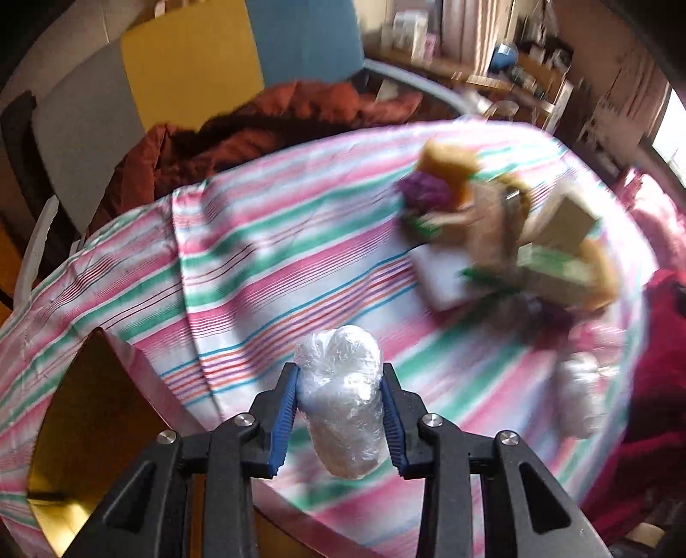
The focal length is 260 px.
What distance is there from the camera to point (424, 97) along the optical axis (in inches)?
22.62

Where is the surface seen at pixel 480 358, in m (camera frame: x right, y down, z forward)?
(0.114, 0.046, 0.185)

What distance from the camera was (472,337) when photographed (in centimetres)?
19.4

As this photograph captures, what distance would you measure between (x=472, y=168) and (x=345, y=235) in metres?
0.161

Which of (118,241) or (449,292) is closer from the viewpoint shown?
(449,292)

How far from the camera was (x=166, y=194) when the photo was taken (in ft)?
1.121

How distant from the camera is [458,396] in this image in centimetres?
17.1

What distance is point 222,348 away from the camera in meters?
0.191

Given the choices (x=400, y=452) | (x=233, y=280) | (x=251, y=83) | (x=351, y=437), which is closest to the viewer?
(x=400, y=452)

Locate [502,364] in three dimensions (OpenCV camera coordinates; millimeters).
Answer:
(135, 52, 182)

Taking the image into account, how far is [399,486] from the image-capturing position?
0.141 meters

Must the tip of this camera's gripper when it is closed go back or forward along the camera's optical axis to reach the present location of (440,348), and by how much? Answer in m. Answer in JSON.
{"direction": "forward", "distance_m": 0.059}

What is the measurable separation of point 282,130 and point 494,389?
459mm

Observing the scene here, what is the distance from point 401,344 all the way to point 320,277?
8.6cm

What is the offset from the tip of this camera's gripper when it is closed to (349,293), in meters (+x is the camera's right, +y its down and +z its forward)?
(0.010, -0.040, 0.080)

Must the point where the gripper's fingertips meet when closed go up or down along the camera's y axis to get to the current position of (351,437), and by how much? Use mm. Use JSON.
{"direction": "down", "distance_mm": 25}

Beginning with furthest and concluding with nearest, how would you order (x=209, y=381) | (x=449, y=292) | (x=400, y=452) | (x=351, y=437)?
(x=449, y=292) > (x=209, y=381) > (x=351, y=437) > (x=400, y=452)

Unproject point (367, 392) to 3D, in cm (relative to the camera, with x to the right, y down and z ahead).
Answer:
(1.3, 3.9, 10.7)

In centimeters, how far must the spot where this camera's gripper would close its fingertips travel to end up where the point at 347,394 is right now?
2.6

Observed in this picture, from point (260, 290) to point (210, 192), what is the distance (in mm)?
172

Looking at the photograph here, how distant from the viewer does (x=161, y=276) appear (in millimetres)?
219

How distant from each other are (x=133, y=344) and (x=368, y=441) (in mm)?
216

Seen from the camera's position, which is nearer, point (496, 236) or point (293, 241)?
point (496, 236)

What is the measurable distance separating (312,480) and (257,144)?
1.482ft

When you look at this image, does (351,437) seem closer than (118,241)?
Yes

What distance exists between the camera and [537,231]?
21.7 centimetres

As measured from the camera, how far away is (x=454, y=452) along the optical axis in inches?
2.37
